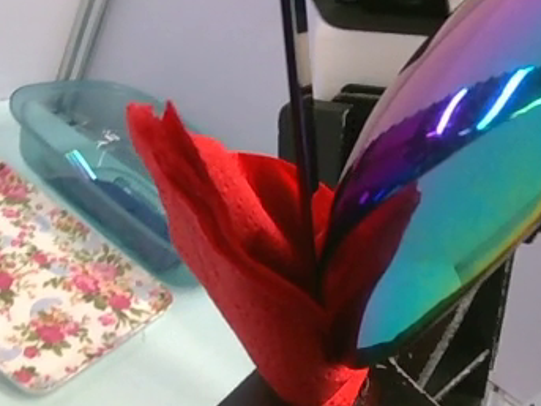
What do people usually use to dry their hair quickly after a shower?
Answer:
A hair dryer
Distance of the napkin at (248, 264) from camera < 0.049 metres?
Answer:
No.
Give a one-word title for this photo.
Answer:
Napkin
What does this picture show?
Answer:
It shows a bunched-up red napkin or cloth beside a shiny iridescent object, with a clear bluish container and a floral-patterned item on a pale surface behind.
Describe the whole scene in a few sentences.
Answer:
A crumpled red napkin or cloth is bunched up in the middle of the view, next to a shiny, rainbow-coloured metallic object and a thin dark rod. Behind it on a pale surface are a translucent blue-green container and a flat item with a pink floral pattern. Parts of dark equipment are visible on the right.
